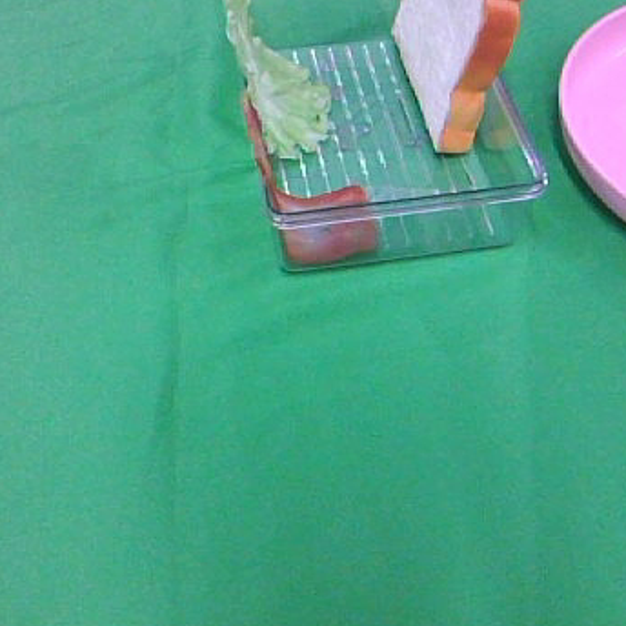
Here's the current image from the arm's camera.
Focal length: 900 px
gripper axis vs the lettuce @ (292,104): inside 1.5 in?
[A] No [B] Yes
[A]
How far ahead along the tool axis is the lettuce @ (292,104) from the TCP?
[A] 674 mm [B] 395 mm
[B]
